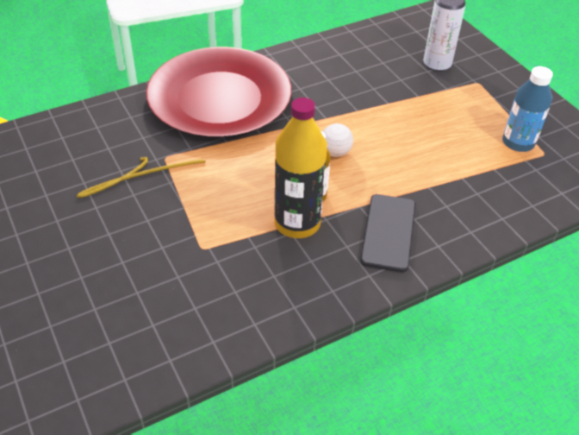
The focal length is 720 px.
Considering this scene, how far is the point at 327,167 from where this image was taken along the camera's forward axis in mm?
1045

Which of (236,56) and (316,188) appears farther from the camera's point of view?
(236,56)

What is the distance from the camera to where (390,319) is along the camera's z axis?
207.4 cm

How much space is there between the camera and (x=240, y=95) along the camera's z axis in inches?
49.67

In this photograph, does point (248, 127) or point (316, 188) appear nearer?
point (316, 188)

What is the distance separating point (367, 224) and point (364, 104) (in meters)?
0.29

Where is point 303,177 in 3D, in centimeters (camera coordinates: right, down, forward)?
(1.9, -5.3, 95.3)

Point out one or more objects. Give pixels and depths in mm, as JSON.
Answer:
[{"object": "bottle", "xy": [300, 173], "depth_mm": 947}, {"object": "phone", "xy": [389, 233], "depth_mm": 1043}]

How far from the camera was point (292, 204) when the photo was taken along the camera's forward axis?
99.2 cm

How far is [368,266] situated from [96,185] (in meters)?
0.43

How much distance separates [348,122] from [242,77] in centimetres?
22.1

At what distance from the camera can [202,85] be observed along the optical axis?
1.28 metres

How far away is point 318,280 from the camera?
3.252ft

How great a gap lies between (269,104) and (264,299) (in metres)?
0.41

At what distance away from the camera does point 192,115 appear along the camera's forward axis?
1221 mm

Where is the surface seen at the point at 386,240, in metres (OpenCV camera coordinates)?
(0.140, 0.033, 1.034)

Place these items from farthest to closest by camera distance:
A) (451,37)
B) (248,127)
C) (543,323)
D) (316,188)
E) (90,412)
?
1. (543,323)
2. (451,37)
3. (248,127)
4. (316,188)
5. (90,412)

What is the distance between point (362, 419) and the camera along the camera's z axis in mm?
1861
